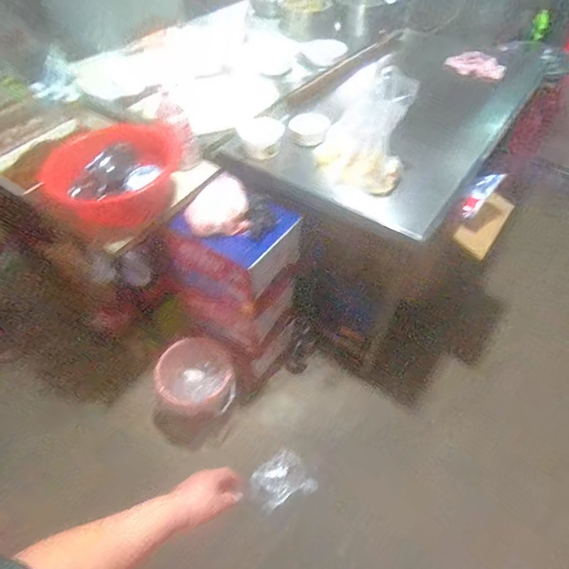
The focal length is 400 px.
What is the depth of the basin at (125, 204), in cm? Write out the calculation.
Endpoints: (39, 169), (178, 169)
Actual size ≈ 36.3 cm
Size in pixels = 178 - 39 = 139 px
Distance = focal length · actual size / size in pixels = 400 · 36.3 / 139 = 104.5 cm
